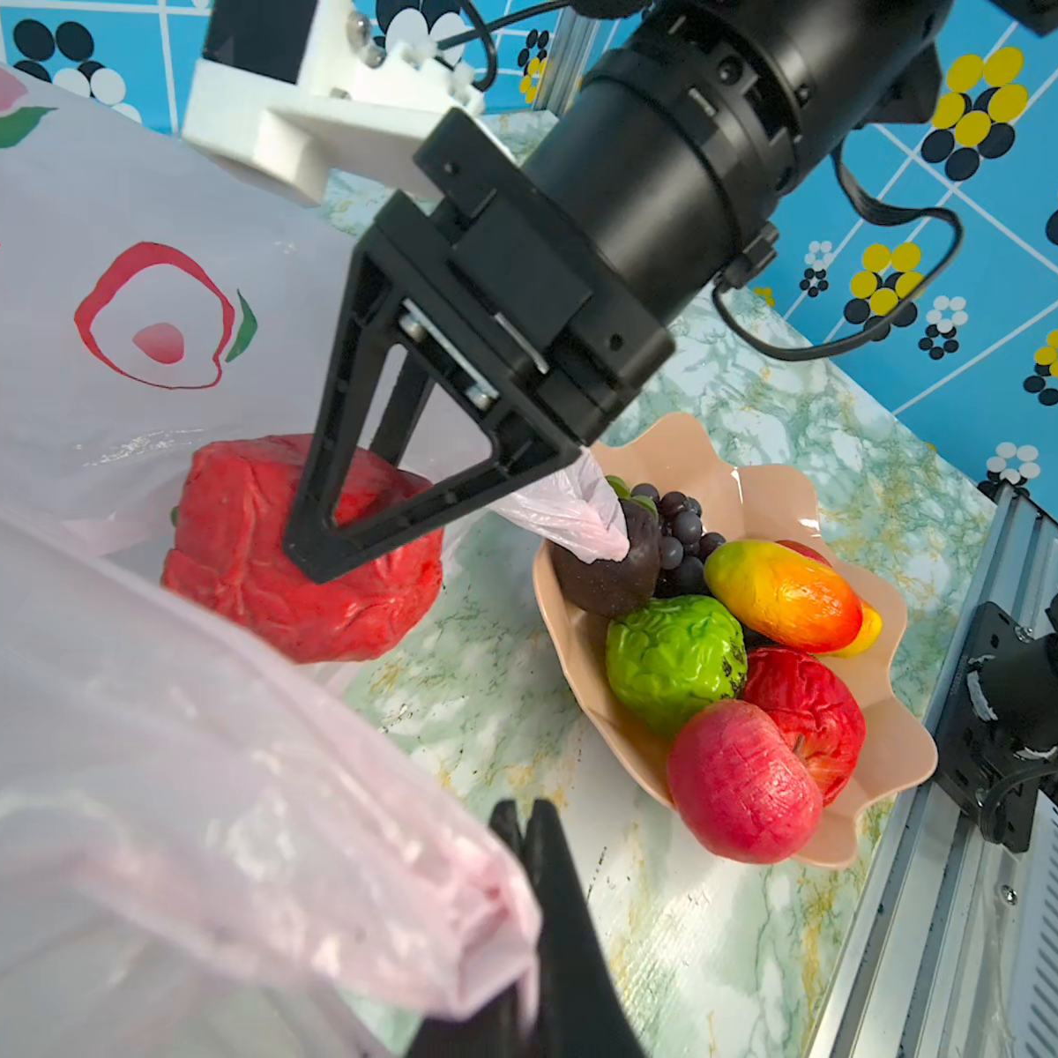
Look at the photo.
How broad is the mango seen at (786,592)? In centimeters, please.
About 4.3 centimeters.
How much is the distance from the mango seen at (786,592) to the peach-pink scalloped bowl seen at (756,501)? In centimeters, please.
About 13.1 centimeters.
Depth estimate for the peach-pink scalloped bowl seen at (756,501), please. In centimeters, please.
About 42.1 centimeters.
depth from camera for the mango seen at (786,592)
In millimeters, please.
About 301 millimeters.
